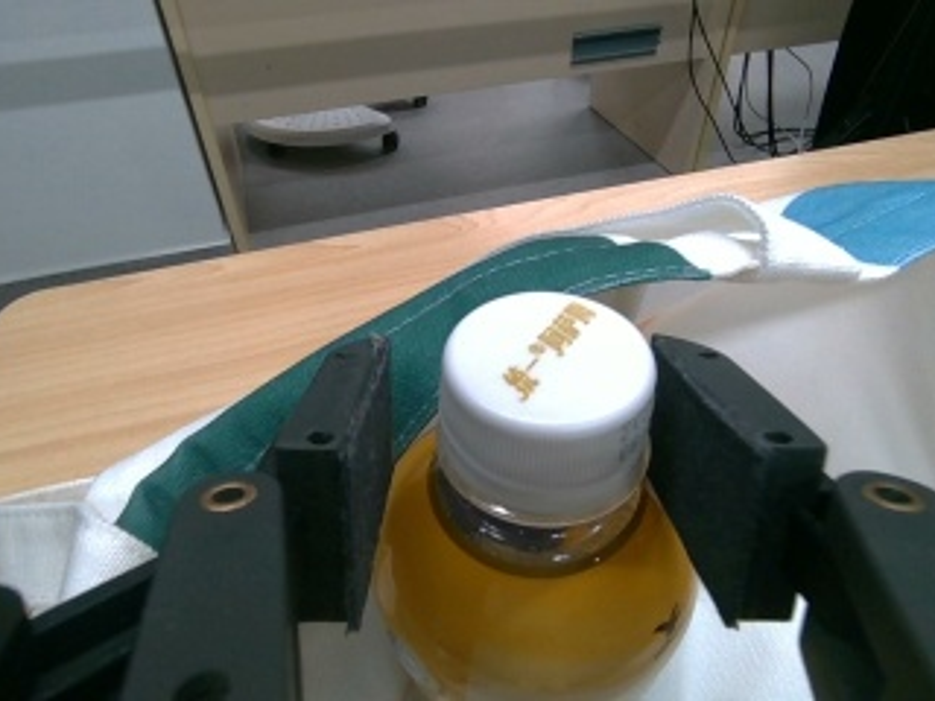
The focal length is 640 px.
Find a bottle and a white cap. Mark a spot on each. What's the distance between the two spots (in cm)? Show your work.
Bottle: pixel (536, 573), depth ≈ 8.1 cm
White cap: pixel (550, 363), depth ≈ 7.4 cm
Difference in the image plane ≈ 2.7 cm
Depth difference = 8.1 − 7.4 = 0.7 cm
Total distance = √(difference in the image plane² + depth difference²) = √(2.7² + 0.7²) = 2.8 cm
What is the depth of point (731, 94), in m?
1.61
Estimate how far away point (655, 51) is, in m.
1.44
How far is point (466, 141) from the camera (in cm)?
191.4
